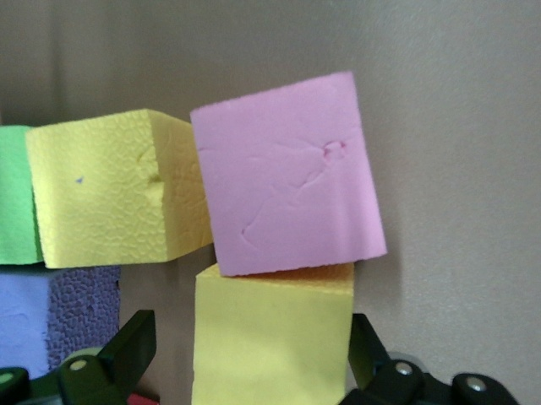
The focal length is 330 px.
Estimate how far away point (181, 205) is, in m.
0.132
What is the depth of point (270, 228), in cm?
11.3
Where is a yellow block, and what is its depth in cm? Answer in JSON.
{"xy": [270, 338], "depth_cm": 11.6}
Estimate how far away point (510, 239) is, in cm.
15.1
